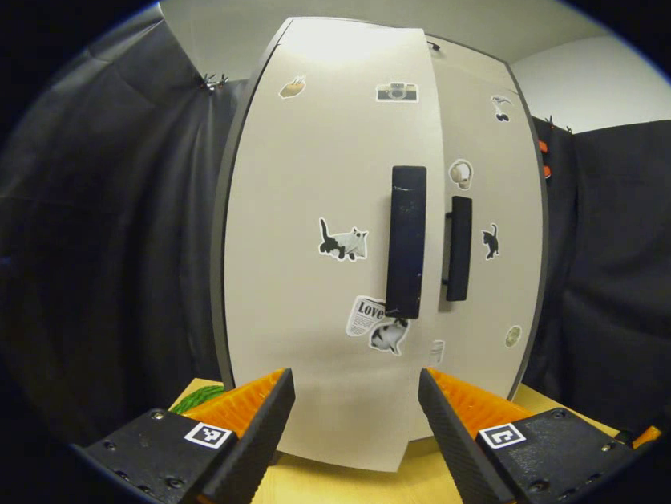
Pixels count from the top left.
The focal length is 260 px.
Q: How far does point x=224, y=136 lie from the point of view of this shot?
Options: 195 cm | 84 cm | 128 cm
A: 84 cm
Q: What's the distance to point x=506, y=344 from the camera position?
Options: 23 cm | 34 cm
A: 34 cm
Q: Does the camera see point x=238, y=161 from a shorter distance than point x=214, y=157?
Options: Yes | No
A: Yes
Q: Which has the larger distance to the camera, point x=517, y=174 or point x=191, y=387?
Options: point x=517, y=174 | point x=191, y=387
A: point x=191, y=387
Q: Tell me the distance from the viewpoint to point x=474, y=366.
Options: 70 cm | 146 cm | 33 cm
A: 33 cm
Q: Estimate the true distance between point x=191, y=387 and point x=517, y=174.
Options: 107 cm | 72 cm | 161 cm
A: 107 cm
